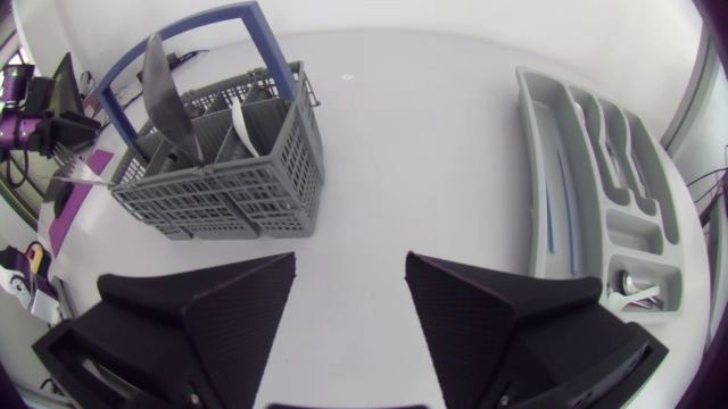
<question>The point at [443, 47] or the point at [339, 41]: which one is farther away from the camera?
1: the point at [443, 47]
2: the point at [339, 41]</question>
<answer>2</answer>
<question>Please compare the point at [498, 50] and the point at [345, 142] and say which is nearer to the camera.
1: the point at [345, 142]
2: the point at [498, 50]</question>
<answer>1</answer>
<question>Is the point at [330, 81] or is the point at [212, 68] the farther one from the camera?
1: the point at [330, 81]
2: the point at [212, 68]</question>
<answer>2</answer>
